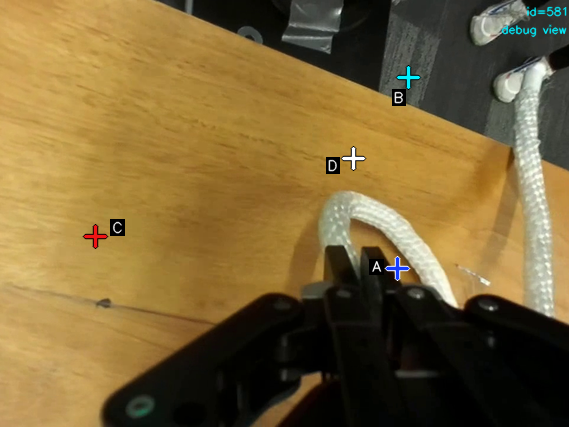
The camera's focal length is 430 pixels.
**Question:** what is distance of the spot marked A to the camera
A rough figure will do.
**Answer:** approx. 24 centimetres

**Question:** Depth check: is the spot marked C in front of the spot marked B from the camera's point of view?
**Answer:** yes

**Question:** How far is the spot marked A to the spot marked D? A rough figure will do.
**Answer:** approx. 7 centimetres

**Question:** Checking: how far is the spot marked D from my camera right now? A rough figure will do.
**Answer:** approx. 24 centimetres

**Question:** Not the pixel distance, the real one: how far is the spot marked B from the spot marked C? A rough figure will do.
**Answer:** approx. 128 centimetres

